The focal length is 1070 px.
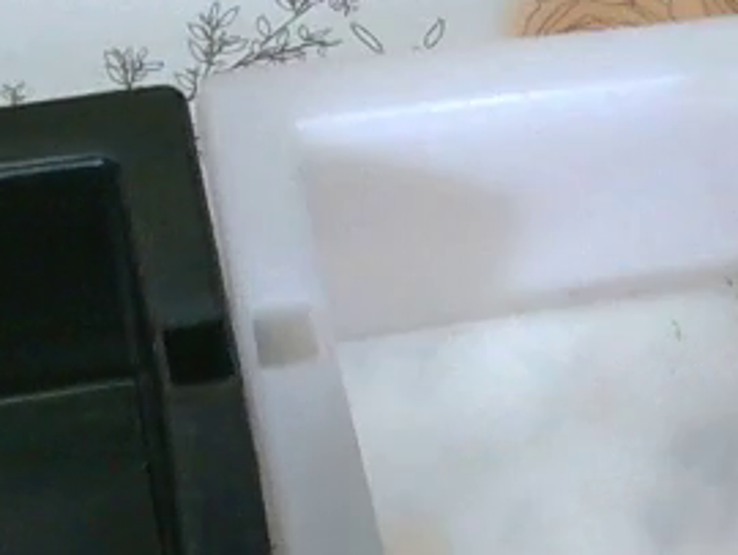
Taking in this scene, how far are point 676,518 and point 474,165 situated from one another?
3.37 inches

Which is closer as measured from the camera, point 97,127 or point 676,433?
point 97,127

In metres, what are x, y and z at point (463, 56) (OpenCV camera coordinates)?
(0.012, -0.028, 0.137)

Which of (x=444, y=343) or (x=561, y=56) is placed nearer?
(x=561, y=56)

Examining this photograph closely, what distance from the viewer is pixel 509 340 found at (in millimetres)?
205

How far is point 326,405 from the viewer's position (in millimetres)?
115

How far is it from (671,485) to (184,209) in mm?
118

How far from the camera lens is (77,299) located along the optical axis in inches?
6.11

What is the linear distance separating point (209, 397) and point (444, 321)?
0.314 feet

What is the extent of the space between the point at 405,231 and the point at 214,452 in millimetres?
62

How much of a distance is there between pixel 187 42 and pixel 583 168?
100mm

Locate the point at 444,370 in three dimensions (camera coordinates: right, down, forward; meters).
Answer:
(0.014, 0.017, 0.200)

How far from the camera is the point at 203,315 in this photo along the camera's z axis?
116 mm

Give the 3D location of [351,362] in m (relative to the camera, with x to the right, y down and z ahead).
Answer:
(-0.004, 0.016, 0.198)

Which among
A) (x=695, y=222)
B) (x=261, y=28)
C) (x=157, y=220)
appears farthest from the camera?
(x=261, y=28)

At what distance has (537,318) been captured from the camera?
20.8 cm

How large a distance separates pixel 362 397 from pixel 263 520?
0.287 ft

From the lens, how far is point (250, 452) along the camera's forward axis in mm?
111

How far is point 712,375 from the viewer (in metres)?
0.208

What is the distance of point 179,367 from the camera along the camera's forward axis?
113mm

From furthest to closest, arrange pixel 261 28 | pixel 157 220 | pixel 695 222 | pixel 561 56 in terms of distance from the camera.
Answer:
pixel 261 28 → pixel 695 222 → pixel 561 56 → pixel 157 220

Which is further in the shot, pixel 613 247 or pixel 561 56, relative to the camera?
pixel 613 247

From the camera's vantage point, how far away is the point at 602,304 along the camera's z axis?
0.692 feet
